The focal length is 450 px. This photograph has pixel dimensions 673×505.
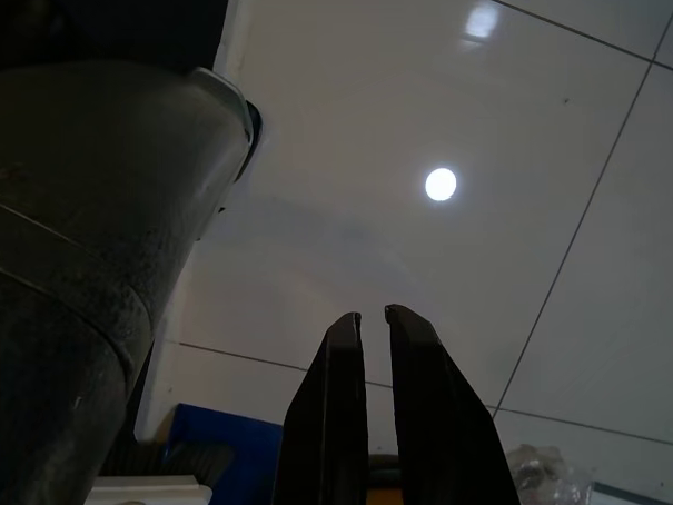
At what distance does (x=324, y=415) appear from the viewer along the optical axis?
3.02 inches

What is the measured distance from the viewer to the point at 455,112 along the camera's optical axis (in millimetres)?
602

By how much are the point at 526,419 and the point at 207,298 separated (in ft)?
1.817

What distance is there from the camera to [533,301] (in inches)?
27.64

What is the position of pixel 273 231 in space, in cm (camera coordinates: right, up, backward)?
(-8.9, 3.0, -63.4)

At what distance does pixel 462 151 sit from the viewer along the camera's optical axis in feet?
2.046

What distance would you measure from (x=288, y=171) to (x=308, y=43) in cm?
16.3

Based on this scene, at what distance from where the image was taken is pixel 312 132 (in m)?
0.595

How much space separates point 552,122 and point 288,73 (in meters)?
0.365

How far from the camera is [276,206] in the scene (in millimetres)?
622

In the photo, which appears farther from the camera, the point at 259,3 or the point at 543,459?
the point at 543,459

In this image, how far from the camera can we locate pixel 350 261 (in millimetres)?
659

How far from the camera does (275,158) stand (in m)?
0.598

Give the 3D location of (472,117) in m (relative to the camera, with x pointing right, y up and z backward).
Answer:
(0.184, 0.184, -0.606)

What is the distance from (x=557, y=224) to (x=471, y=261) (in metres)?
0.141

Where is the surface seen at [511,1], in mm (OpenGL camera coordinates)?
(222, 319, -564)

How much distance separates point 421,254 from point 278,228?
0.211 metres

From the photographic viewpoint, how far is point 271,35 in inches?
21.61

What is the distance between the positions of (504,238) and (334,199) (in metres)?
0.261

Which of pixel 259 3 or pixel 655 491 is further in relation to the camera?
pixel 655 491

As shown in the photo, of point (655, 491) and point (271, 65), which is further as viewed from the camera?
point (655, 491)
